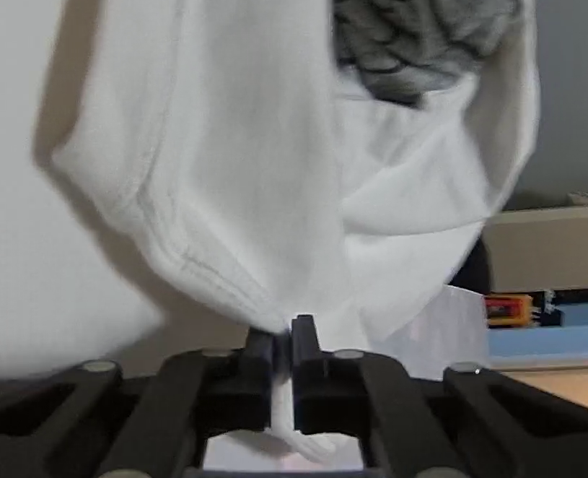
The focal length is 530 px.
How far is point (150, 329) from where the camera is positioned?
0.12 meters

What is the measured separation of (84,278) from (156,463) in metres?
0.05

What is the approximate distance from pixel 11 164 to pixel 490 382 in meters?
0.09

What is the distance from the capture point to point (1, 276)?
91 millimetres

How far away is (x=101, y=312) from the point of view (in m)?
0.10

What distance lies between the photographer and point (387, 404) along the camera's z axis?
0.256ft

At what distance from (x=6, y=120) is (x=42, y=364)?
5.0 centimetres

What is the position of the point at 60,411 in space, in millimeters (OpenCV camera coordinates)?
(-34, 26, 70)

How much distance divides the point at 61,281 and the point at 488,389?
81 mm

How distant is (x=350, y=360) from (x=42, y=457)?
0.06 m

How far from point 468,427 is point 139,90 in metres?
0.08

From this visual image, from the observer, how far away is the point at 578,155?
1.60m

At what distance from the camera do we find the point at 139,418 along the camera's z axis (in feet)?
0.23

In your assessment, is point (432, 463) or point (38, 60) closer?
point (432, 463)

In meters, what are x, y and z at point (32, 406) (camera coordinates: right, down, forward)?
(-0.040, 0.027, 0.073)

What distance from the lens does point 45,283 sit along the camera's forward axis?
98 millimetres

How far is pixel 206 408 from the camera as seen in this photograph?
0.09 meters

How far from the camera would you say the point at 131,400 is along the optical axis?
0.268ft

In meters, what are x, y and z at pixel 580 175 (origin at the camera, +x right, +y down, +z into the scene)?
(1.011, -0.203, 1.671)
